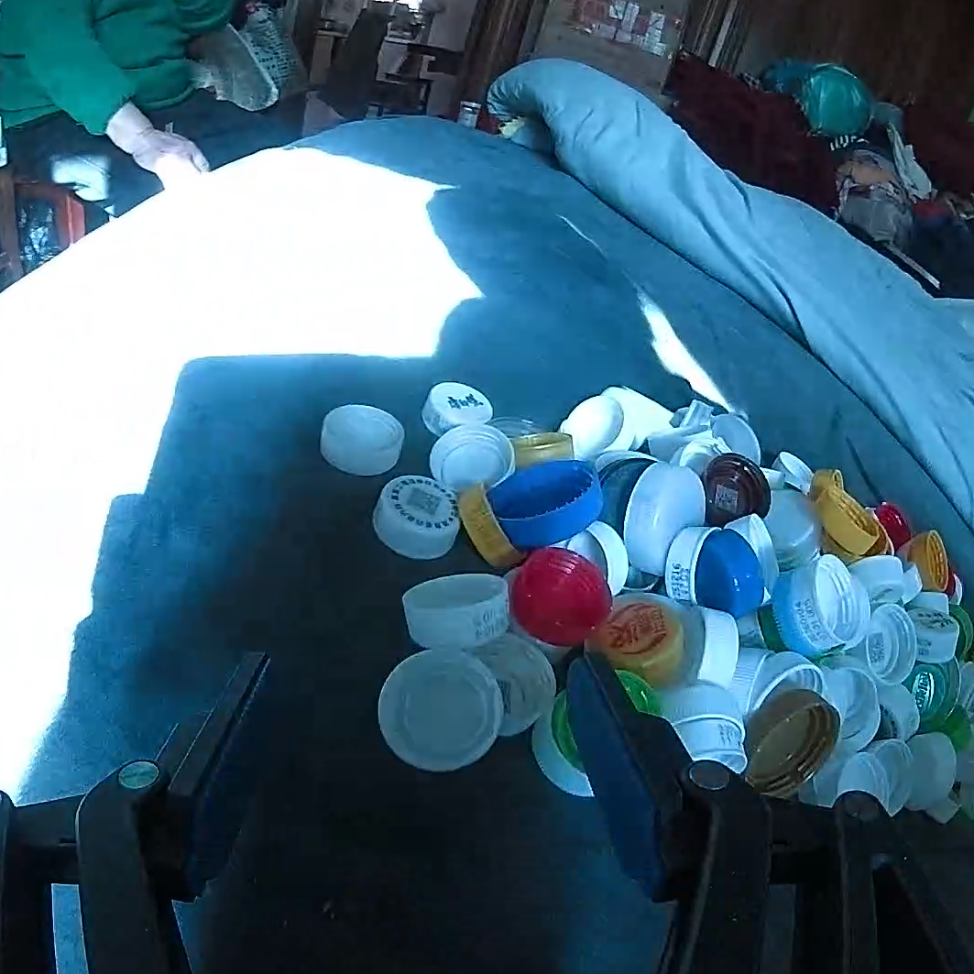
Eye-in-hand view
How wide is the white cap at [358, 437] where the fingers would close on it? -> It's about 3.1 cm across.
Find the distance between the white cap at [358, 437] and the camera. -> About 20.6 cm.
